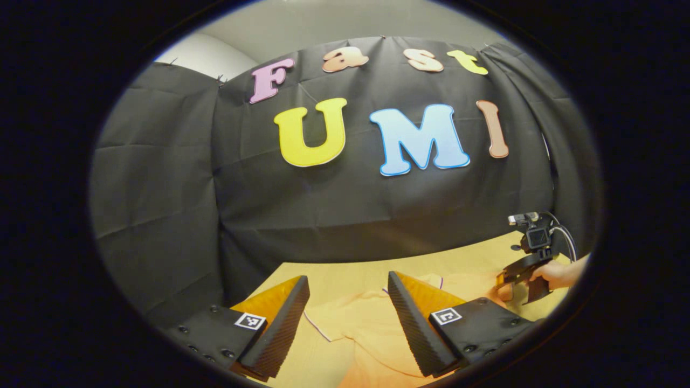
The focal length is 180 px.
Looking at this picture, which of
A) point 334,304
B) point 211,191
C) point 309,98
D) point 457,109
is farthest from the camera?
point 211,191

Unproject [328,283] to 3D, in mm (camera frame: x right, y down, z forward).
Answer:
(-58, 345, 551)

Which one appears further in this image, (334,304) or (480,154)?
(480,154)

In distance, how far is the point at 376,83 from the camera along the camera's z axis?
0.561m

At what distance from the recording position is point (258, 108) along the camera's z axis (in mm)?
684

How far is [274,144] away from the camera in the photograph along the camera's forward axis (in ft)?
2.272

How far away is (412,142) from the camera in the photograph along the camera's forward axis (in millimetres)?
583

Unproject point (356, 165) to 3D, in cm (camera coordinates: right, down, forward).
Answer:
(4.5, -14.5, 64.4)

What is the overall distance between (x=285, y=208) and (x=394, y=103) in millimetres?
685

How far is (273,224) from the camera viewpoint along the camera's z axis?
763 mm

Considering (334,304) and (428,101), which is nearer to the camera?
(334,304)

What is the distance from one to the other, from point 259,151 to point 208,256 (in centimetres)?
72.7

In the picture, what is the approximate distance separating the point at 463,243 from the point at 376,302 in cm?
49.9

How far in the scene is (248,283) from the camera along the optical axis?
2.914 ft

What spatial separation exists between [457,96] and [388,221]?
0.703 metres

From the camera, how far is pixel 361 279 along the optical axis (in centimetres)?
55.6

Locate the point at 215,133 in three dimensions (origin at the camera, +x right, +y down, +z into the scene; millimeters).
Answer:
(-791, -456, 766)

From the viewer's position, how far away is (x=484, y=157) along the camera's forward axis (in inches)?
20.83

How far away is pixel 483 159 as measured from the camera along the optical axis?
53.3 centimetres

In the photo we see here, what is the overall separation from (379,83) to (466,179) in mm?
573

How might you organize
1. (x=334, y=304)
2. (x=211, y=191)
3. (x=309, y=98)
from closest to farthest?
(x=334, y=304), (x=309, y=98), (x=211, y=191)

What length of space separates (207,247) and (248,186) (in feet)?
1.594
